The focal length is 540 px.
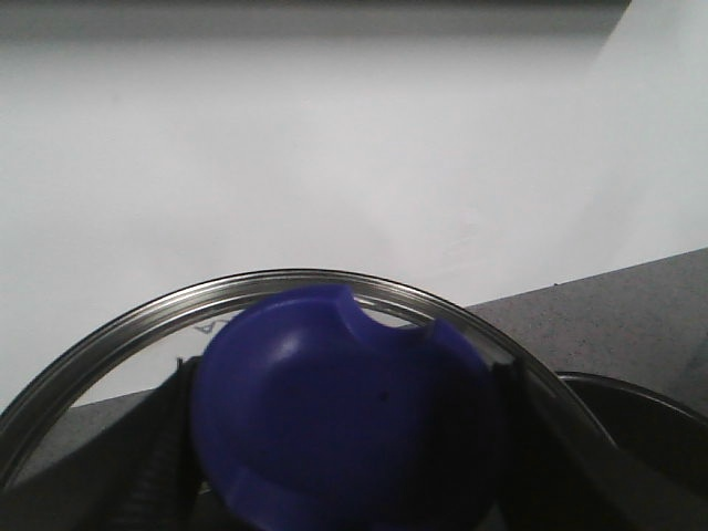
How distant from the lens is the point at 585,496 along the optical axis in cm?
7.1

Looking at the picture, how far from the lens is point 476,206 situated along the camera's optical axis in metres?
0.454

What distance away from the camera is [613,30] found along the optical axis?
1.341 ft

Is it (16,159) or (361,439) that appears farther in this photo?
(16,159)

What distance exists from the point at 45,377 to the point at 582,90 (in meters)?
0.415

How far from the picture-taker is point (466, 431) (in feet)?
0.316

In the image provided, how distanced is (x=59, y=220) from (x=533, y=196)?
36.5 cm

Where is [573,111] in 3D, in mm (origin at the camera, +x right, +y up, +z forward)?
(175, 106, 439)

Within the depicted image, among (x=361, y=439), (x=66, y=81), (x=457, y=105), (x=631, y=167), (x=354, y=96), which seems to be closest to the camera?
(x=361, y=439)

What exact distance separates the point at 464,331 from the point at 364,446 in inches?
4.14

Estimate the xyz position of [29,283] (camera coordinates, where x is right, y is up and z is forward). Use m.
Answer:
(-0.193, -0.024, 0.326)

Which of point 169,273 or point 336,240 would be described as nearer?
point 169,273

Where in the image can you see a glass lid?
[278, 289]

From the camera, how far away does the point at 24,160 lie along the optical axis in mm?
287

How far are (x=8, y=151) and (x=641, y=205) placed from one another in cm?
53.9

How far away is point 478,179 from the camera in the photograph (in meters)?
0.437

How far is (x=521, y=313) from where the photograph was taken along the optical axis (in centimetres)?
53.5

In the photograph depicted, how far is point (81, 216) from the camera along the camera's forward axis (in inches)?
12.45
